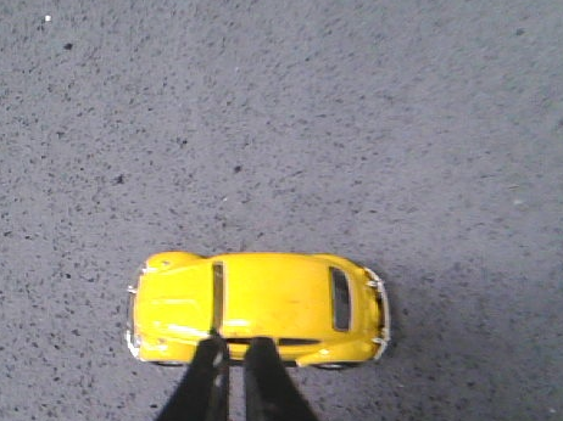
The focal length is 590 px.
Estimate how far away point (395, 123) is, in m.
0.31
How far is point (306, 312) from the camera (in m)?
0.23
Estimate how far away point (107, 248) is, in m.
0.28
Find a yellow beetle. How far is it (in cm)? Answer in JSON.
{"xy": [319, 304], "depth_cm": 23.7}
